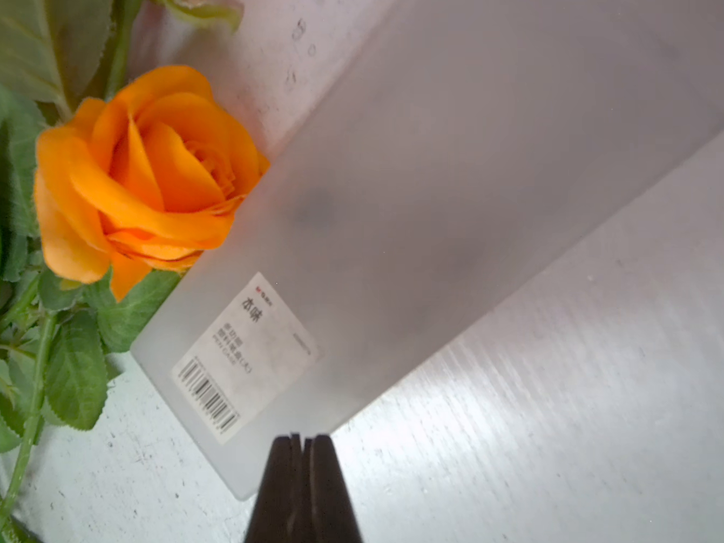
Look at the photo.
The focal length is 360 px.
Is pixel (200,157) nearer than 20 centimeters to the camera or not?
Yes.

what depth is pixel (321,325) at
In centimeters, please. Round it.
11 centimeters.

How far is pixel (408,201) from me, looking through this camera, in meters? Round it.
0.10 meters.

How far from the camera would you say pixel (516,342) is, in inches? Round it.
5 inches.

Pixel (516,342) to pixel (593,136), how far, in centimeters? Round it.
6 centimeters.

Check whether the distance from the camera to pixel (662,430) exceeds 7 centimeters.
Yes.

